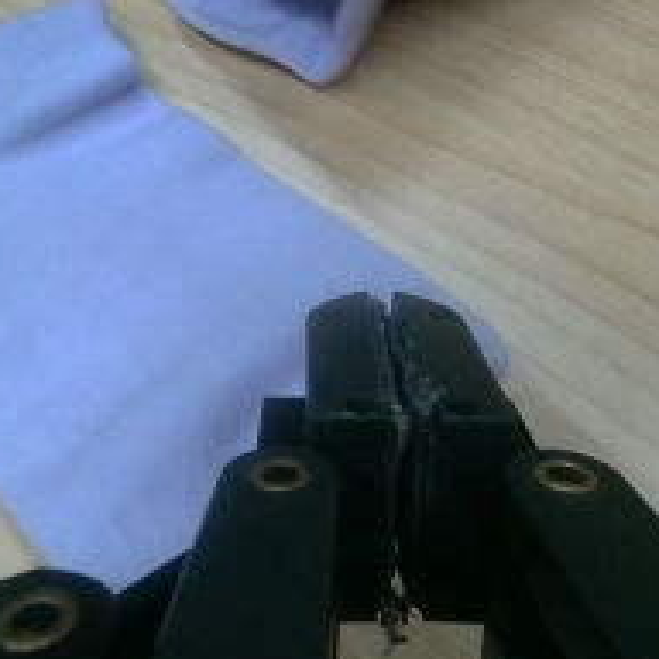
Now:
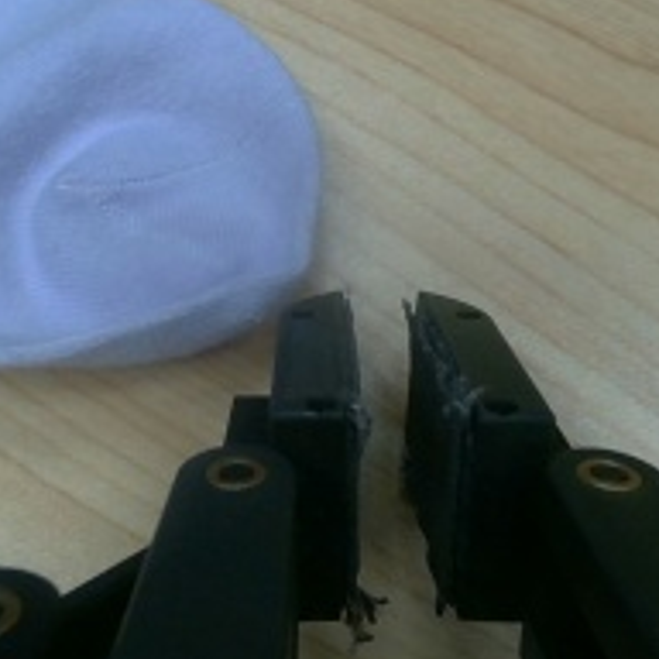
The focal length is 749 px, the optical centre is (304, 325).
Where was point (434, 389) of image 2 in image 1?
on the gripper
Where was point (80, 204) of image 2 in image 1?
hidden
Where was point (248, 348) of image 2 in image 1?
hidden
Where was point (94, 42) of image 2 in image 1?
[304, 287]
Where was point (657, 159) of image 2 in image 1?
out of view
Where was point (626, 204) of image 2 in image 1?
out of view
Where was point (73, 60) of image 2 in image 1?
[286, 303]
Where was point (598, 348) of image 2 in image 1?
out of view
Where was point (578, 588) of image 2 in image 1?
on the gripper
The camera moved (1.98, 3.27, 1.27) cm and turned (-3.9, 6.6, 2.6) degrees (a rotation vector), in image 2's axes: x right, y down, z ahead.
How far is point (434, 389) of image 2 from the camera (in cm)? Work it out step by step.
Same point in image 1: it moves with the camera, so can't triangulate
Depth by eye ≈ 8.2 cm
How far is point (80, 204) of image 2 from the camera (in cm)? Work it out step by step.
Same point in image 1: hidden, so can't triangulate
Depth by eye ≈ 11.9 cm
